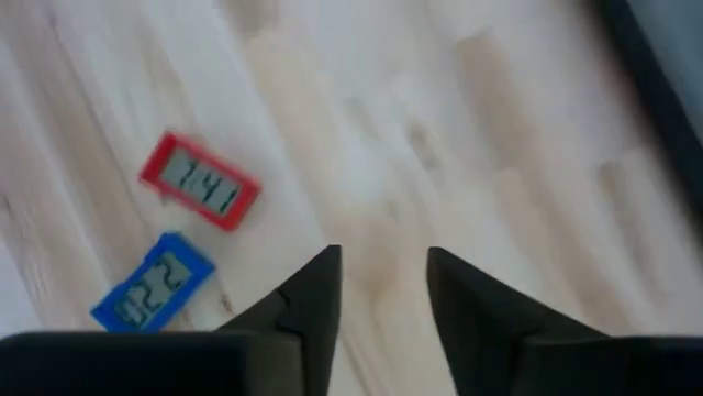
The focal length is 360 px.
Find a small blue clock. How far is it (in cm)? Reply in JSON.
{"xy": [135, 309], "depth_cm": 19.6}
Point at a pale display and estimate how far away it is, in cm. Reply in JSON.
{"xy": [189, 175], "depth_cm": 20.4}
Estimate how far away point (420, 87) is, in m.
0.226
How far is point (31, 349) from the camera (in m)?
0.035
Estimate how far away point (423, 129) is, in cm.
22.4
